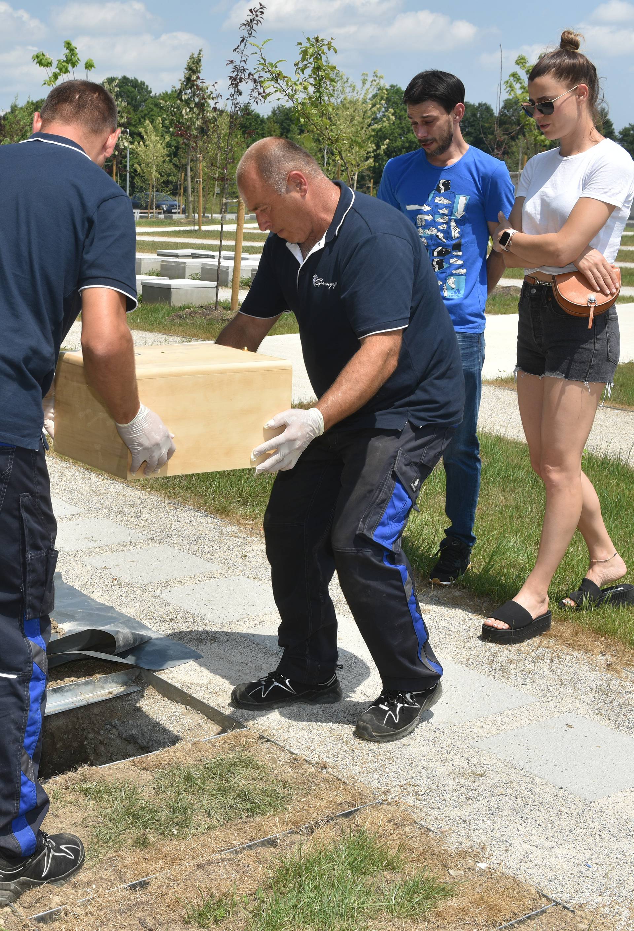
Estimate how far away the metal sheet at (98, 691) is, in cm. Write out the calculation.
Opposite edges: (46, 701), (137, 676)
Actual size ≈ 35.0 cm
Size in the image = √((137 − 46)² + (701 − 676)²) = 94 px
Focal length ≈ 960 px
Distance = focal length × actual size ÷ size in the image = 960 × 35.0 ÷ 94 = 357.4 cm
